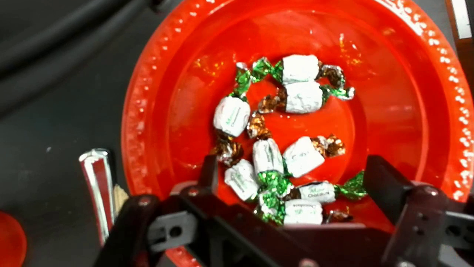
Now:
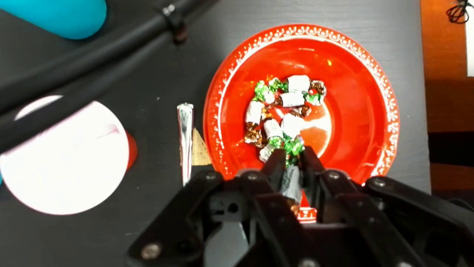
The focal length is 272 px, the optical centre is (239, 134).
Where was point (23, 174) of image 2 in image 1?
out of view
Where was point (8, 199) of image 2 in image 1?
out of view
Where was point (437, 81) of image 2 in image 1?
hidden
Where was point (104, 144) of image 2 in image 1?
out of view
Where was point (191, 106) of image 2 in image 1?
[103, 152]
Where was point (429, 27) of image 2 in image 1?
out of view
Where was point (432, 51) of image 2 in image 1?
hidden
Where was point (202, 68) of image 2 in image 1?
[115, 89]
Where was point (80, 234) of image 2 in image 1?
out of view
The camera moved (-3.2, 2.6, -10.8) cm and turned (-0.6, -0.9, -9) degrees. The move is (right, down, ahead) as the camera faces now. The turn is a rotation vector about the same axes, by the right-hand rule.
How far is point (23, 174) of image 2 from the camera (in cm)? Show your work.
Match in image 1: out of view, so can't triangulate
Estimated depth ~ 17.6 cm
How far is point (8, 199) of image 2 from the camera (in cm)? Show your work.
Match in image 1: out of view, so can't triangulate
Estimated depth ~ 27.0 cm
